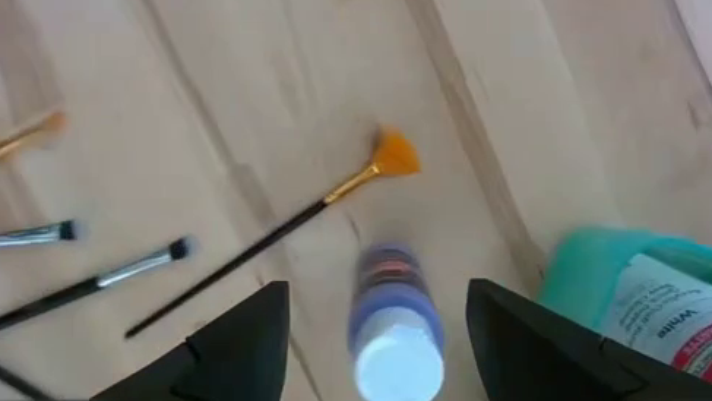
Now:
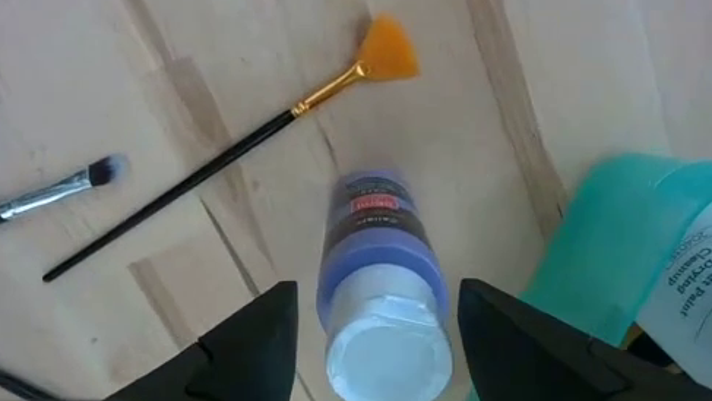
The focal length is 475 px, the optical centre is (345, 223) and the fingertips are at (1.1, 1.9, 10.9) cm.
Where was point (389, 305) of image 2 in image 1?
[398, 330]
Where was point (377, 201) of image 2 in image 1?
[391, 265]
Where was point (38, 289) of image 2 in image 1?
[120, 345]
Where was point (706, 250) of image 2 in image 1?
[644, 298]
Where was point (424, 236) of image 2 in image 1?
[427, 291]
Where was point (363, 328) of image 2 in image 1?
[379, 346]
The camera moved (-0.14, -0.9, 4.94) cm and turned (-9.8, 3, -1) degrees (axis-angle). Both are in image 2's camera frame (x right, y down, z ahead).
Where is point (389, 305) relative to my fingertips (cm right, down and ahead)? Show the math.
Same point in image 1: (398, 330)
Lens distortion: small
Corrected for the turn = (398, 330) rotated by (9.8, -3, 1) degrees = (371, 247)
Parallax in y = 247 - 305 = -58 px
Pixels from centre = 247 - 223 = 24 px
Depth = (focal length × move down - pixels from centre × move ahead) / parallax = (475 × (-0.9) - 24 × 4.94) / (-58) = (-427.5 - 118.56) / (-58) = -546.06 / (-58) = 9.4 cm
Right of the camera = (x - centre x) × depth / focal length = (389 - 345) × 9.4 / 475 = 0.9 cm
Down from the camera = (y - centre y) × depth / focal length = (305 - 223) × 9.4 / 475 = 1.6 cm
From the fingertips = (right, down, depth) - fingertips = (0.9, 1.6, 9.4) - (1.1, 1.9, 10.9) = (-0.2, -0.3, -1.5) cm
Between the fingers? yes
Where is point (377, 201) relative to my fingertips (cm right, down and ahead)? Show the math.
Same point in image 1: (391, 265)
Lens distortion: small
Corrected for the turn = (391, 265) rotated by (9.8, -3, 1) degrees = (366, 184)
Parallax in y = 184 - 201 = -17 px
Pixels from centre = 184 - 223 = -39 px
Depth = (focal length × move down - pixels from centre × move ahead) / parallax = (475 × (-0.9) - (-39) × 4.94) / (-17) = (-427.5 - (-192.66)) / (-17) = -234.84 / (-17) = 13.8 cm
Right of the camera = (x - centre x) × depth / focal length = (377 - 345) × 13.8 / 475 = 0.9 cm
Down from the camera = (y - centre y) × depth / focal length = (201 - 223) × 13.8 / 475 = -0.6 cm
From the fingertips = (right, down, depth) - fingertips = (0.9, -0.6, 13.8) - (1.1, 1.9, 10.9) = (-0.2, -2.5, 2.9) cm
Between the fingers? no
